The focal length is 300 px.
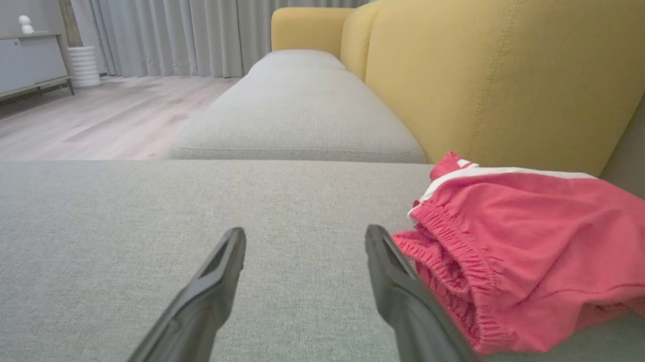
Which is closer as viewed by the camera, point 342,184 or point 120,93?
point 342,184

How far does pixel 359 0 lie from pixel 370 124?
323.1 cm

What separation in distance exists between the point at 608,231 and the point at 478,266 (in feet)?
0.288

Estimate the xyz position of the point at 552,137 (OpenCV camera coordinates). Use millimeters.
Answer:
(408, -76, 562)

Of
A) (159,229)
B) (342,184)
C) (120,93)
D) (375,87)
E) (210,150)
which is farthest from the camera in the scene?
(120,93)

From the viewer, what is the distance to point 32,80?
83.03 inches

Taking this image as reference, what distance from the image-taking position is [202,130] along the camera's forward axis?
636 mm

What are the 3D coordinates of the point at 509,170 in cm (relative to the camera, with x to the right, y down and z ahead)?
(15.7, -0.9, 26.4)

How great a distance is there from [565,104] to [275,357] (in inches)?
24.31

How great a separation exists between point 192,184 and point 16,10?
3.253 m

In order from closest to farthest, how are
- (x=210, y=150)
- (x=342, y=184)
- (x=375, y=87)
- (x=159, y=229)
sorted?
(x=159, y=229) → (x=342, y=184) → (x=210, y=150) → (x=375, y=87)

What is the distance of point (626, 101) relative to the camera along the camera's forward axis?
1.748 ft

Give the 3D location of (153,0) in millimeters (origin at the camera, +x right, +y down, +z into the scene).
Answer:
(-1785, -1912, 3203)

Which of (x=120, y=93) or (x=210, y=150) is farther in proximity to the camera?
(x=120, y=93)

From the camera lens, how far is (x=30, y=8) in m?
2.356

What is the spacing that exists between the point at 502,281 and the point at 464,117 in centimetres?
46.5

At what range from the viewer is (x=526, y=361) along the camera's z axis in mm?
179

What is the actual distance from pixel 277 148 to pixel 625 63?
0.595 metres

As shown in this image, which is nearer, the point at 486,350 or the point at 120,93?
the point at 486,350

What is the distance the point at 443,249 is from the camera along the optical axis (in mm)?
222

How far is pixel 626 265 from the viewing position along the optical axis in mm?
169

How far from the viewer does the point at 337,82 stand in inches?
43.67

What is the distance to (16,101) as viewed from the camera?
2.315 metres
